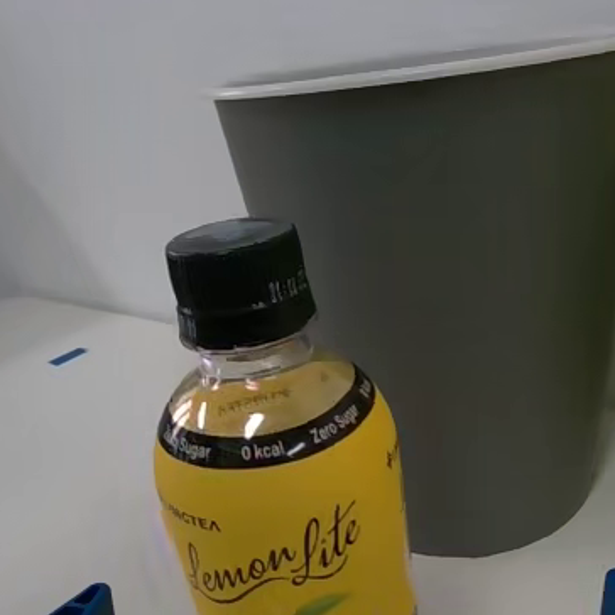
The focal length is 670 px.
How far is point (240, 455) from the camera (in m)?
0.146
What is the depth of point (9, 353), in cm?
67.6
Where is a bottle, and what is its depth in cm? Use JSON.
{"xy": [281, 494], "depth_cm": 14.6}
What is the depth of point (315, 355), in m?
0.163
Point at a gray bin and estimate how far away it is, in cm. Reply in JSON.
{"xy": [480, 245], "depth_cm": 25.2}
